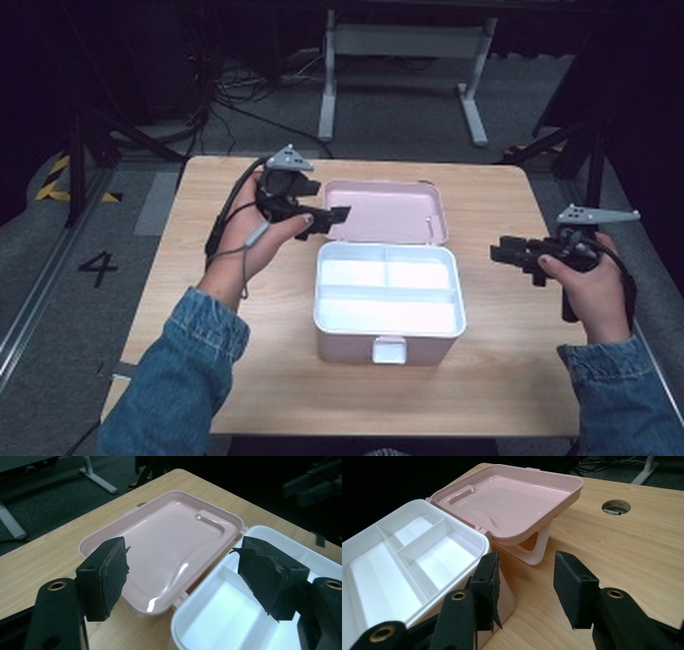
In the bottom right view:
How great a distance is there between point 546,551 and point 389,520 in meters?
0.265

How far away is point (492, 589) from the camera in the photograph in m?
0.074

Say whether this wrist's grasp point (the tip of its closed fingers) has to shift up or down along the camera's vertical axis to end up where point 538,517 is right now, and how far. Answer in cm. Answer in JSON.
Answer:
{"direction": "up", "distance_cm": 4.9}

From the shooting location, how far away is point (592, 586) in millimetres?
70

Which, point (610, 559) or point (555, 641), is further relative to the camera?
point (610, 559)

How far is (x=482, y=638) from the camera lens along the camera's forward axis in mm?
228

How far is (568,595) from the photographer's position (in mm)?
81

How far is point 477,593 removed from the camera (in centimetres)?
7.3

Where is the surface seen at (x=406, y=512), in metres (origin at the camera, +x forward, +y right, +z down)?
(0.289, -0.176, -0.069)

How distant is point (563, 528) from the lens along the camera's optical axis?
0.340 metres

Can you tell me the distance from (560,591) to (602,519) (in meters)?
0.292

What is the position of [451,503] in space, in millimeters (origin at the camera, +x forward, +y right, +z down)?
(311, -109, -88)

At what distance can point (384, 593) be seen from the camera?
7.99 inches

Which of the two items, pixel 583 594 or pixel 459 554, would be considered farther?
pixel 459 554

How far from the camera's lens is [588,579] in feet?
0.235

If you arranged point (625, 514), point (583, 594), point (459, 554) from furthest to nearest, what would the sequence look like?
1. point (625, 514)
2. point (459, 554)
3. point (583, 594)

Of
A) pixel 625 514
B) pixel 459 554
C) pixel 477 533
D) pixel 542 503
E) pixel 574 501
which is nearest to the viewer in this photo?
pixel 477 533

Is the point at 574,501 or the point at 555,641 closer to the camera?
the point at 555,641

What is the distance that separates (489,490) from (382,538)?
199 millimetres

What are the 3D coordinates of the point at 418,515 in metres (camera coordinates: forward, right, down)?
(0.299, -0.162, -0.065)

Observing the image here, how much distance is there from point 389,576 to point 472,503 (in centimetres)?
17.1

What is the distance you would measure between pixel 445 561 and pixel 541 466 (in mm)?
1632

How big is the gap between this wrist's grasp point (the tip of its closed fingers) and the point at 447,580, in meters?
0.113

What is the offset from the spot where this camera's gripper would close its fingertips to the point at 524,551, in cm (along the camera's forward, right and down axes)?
(15.7, 1.0, -1.2)

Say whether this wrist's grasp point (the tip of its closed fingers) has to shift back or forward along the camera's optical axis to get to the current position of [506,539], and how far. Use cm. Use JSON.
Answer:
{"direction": "forward", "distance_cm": 7.9}

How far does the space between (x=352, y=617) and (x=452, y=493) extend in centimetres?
23.3

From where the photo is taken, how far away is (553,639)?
0.221m
